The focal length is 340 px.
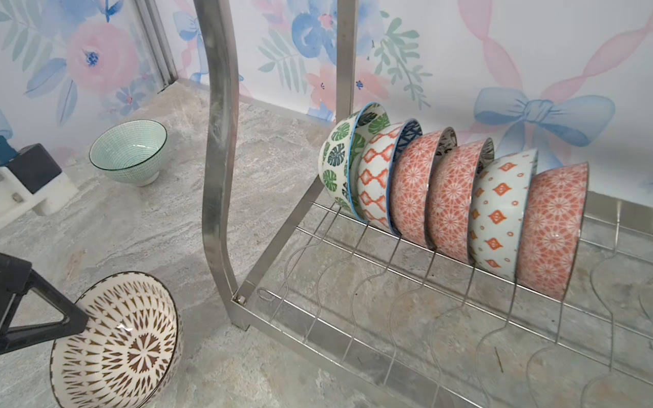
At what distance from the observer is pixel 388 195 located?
34.6cm

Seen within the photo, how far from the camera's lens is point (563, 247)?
296 mm

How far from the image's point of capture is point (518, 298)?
39.0 cm

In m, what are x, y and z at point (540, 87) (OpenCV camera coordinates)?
(0.256, -0.130, 0.471)

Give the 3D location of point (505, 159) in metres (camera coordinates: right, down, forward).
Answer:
(0.158, -0.035, 0.338)

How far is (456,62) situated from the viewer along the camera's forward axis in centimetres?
49.4

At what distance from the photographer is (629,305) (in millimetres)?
388

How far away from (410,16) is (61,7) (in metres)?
0.558

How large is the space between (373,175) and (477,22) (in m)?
0.245

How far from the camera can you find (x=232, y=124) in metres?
0.241

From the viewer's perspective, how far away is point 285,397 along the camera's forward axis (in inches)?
12.30

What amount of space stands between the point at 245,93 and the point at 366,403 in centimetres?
58.1

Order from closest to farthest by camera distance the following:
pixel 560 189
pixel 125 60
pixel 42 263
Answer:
pixel 560 189, pixel 42 263, pixel 125 60

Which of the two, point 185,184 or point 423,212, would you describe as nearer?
point 423,212

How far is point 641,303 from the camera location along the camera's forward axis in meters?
0.389

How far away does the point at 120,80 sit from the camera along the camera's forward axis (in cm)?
67.7

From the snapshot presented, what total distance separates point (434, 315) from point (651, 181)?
32.3 cm

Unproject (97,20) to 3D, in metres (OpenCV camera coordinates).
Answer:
(-0.422, -0.316, 0.608)

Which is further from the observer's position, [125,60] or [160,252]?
[125,60]

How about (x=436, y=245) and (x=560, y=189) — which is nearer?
(x=560, y=189)

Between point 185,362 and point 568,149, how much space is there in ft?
1.738

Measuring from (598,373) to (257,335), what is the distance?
322 mm

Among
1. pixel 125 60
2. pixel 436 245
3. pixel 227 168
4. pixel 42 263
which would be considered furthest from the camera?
pixel 125 60
